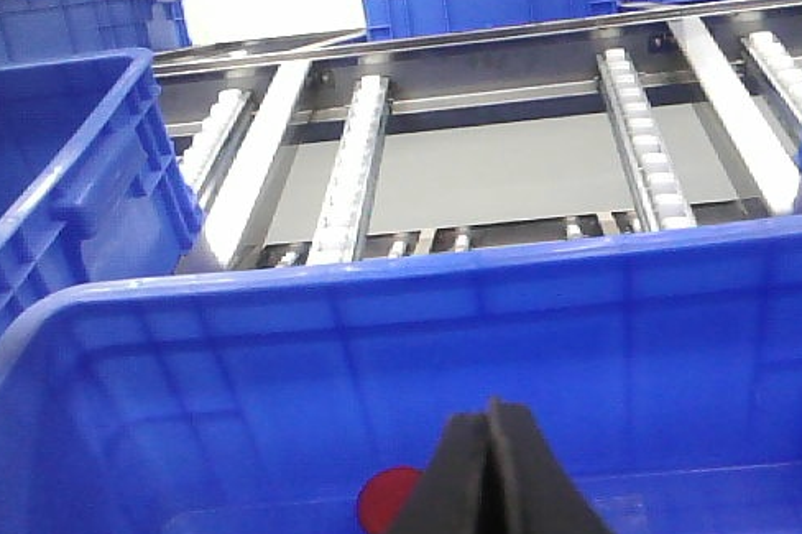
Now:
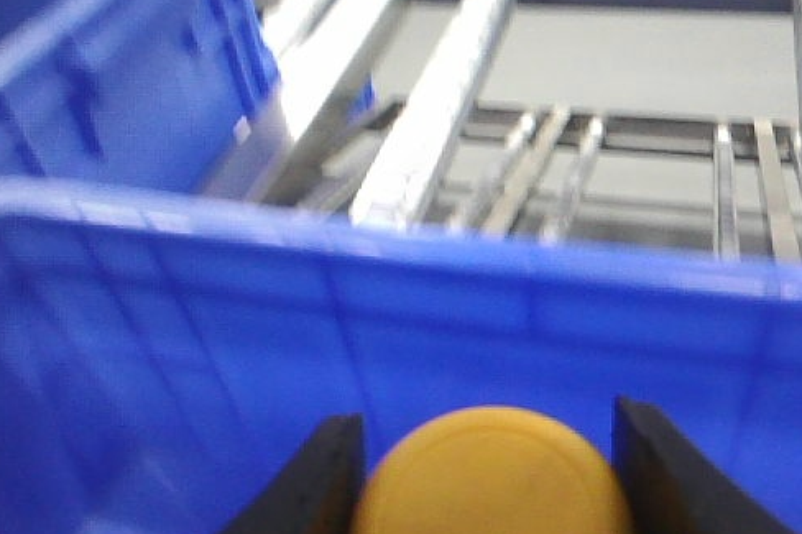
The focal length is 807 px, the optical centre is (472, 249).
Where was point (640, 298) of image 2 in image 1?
[547, 273]
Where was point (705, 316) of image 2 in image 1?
[590, 277]
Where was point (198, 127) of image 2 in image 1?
[150, 258]
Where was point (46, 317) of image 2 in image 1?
[102, 393]
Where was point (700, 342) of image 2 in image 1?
[591, 297]
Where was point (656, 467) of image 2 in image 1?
on the gripper
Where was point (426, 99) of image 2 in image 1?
[333, 210]
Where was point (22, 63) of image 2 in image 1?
[33, 213]
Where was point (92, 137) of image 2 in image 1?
[81, 268]
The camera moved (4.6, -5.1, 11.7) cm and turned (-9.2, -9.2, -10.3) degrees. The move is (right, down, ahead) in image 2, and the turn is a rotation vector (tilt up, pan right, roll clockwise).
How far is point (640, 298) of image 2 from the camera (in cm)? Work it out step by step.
In image 1: (547, 273)
Lens distortion: small
With the camera's turn undone = (547, 273) rotated by (9.2, 9.2, 10.3) degrees = (688, 168)
Parallax in y = 168 - 298 = -130 px
Pixels from centre = 168 - 249 = -81 px
Depth = (focal length * move down - pixels from centre * move ahead) / parallax = (807 * (-5.1) - (-81) * 11.7) / (-130) = (-4115.7 - (-947.7)) / (-130) = -3168 / (-130) = 24.4 cm
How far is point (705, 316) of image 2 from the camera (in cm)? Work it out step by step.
In image 1: (590, 277)
Lens distortion: small
With the camera's turn undone = (590, 277) rotated by (9.2, 9.2, 10.3) degrees = (732, 180)
Parallax in y = 180 - 316 = -136 px
Pixels from centre = 180 - 249 = -69 px
Depth = (focal length * move down - pixels from centre * move ahead) / parallax = (807 * (-5.1) - (-69) * 11.7) / (-136) = (-4115.7 - (-807.3)) / (-136) = -3308.4 / (-136) = 24.3 cm
